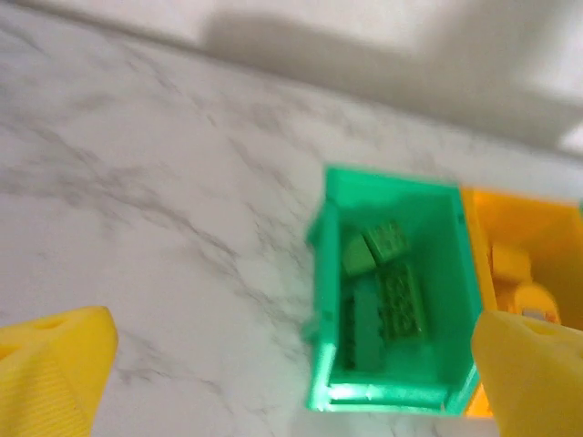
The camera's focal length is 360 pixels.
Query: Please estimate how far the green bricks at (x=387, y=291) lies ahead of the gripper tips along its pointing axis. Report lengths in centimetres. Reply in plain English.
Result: Looks like 17.4 centimetres.
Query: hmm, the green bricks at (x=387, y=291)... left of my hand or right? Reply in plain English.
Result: That's right.
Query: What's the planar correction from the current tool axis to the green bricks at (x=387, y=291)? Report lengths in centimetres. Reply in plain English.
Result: Shift 8.2 centimetres right and 13.9 centimetres down.
